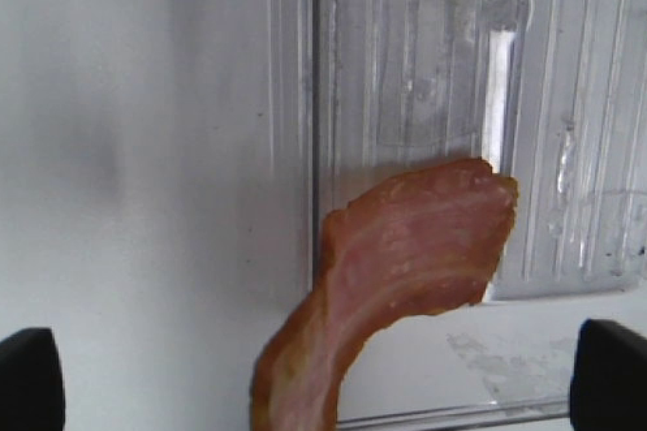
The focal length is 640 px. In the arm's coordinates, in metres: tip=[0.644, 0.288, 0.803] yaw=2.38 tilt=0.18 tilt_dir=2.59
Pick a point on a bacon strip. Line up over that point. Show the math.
Bacon strip: at (414, 248)
Where the gripper would land: (314, 360)
Offset right in the picture ~ 0.043 m
Offset up in the picture ~ -0.006 m, after correcting for the viewing angle (in raw pixels, the point is above the landing spot)
Picture right, in the arm's axes = (cos(yaw), sin(yaw)) = (cos(2.38), sin(2.38)) = (-0.724, 0.690)
Picture up, in the arm's axes = (-sin(yaw), cos(yaw)) = (-0.690, -0.724)
Move = offset right * picture right + offset up * picture up = 0.043 * (-0.724, 0.690) + (-0.006) * (-0.690, -0.724) = (-0.027, 0.034) m
Target = tip + move = (0.644, 0.288) + (-0.027, 0.034) = (0.617, 0.322) m
Distance to move = sqrt((-0.027)**2 + 0.034**2) = 0.043 m
Already lined up (within 0.02 m)? 0.043 >= 0.02, so no
